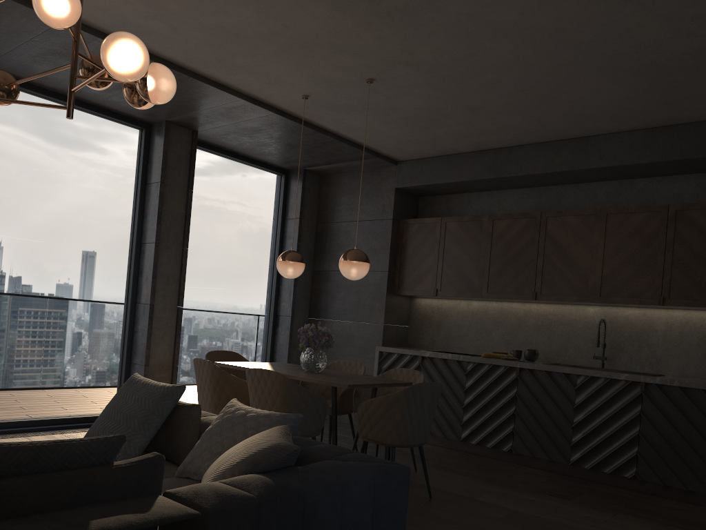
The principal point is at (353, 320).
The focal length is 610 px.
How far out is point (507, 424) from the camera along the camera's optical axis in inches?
228

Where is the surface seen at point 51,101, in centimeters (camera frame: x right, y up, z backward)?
(-268, 195, -541)

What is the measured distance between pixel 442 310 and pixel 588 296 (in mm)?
1808

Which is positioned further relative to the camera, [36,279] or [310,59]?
[36,279]

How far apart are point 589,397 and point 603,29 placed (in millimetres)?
2968

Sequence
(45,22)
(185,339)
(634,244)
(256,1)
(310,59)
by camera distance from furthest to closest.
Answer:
1. (185,339)
2. (634,244)
3. (310,59)
4. (256,1)
5. (45,22)

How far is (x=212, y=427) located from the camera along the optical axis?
2.99 metres

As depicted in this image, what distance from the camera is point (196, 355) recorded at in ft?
22.1

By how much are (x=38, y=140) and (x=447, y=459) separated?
4636mm

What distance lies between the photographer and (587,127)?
17.4 feet

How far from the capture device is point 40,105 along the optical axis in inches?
115

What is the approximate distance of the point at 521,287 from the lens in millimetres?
6003

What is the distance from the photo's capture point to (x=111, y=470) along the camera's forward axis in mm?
1875

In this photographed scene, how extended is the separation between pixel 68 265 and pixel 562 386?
15.2 feet

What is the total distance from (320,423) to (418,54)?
2.62m

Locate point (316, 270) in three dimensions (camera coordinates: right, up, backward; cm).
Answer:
(-45, 63, -762)

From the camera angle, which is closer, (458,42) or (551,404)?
(458,42)

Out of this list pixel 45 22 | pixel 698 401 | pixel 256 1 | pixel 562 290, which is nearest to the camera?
pixel 45 22

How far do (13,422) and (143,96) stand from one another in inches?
143

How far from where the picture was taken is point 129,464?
6.37 ft

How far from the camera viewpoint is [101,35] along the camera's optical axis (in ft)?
13.9

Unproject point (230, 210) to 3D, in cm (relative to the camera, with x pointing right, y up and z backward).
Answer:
(-140, 127, -698)

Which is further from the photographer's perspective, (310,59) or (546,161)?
(546,161)
